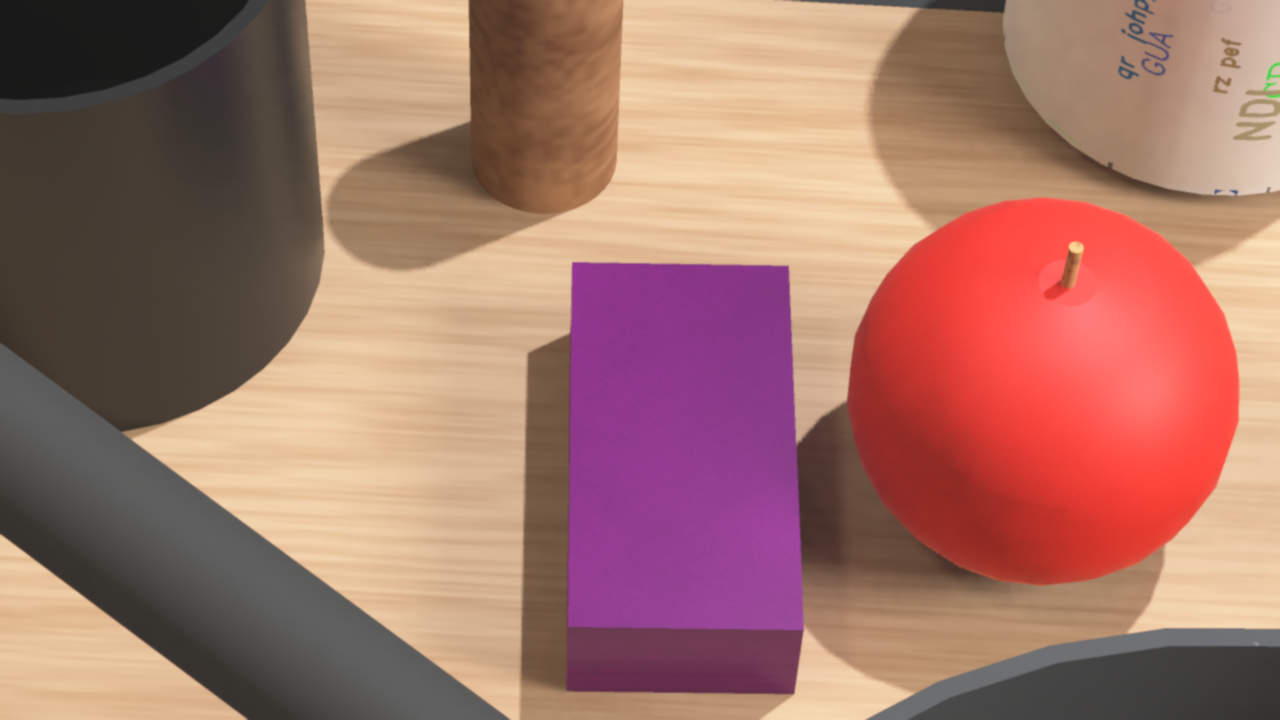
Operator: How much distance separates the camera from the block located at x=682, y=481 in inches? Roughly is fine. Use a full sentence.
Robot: The camera's distance to the block located at x=682, y=481 comes out to 23 inches.
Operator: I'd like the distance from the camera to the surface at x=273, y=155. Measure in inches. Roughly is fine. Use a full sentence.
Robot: The distance from the camera to the surface at x=273, y=155 is 23 inches.
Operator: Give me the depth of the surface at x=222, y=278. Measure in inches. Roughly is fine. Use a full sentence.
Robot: The distance from the camera to the surface at x=222, y=278 is 23 inches.
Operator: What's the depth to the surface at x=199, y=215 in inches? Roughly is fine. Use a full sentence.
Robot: The range from the camera to the surface at x=199, y=215 is 22 inches.
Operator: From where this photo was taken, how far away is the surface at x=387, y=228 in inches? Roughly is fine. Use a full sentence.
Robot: Measured from the camera, the surface at x=387, y=228 is 25 inches away.
